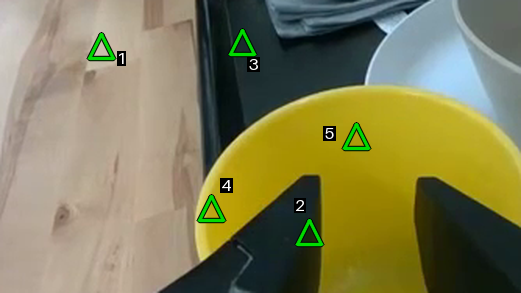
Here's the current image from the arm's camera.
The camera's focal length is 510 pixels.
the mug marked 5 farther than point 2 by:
96 mm
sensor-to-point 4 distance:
150 mm
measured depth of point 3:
385 mm
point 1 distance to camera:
435 mm
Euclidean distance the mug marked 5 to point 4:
59 mm
